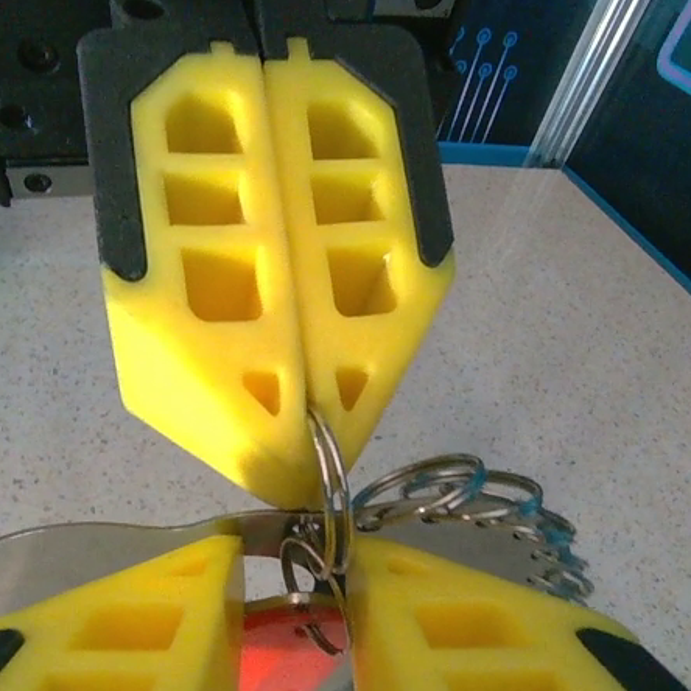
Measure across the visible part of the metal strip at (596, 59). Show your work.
True span ≈ 5.6 cm
Endpoints: (574, 48), (614, 69)
Span in the image = sqrt((614 - 574)^2 + (69 - 48)^2) = 45 px
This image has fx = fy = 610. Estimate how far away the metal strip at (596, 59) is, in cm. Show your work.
Depth = focal length * true span / span in the image = 610 * 5.6 / 45 = 75.9 cm
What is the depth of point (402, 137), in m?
0.092
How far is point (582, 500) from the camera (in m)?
0.407
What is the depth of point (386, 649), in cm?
6.1
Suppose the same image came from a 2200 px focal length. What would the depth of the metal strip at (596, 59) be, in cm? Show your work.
Depth = focal length * true span / span in the image = 2200 * 5.6 / 45 = 273.8 cm
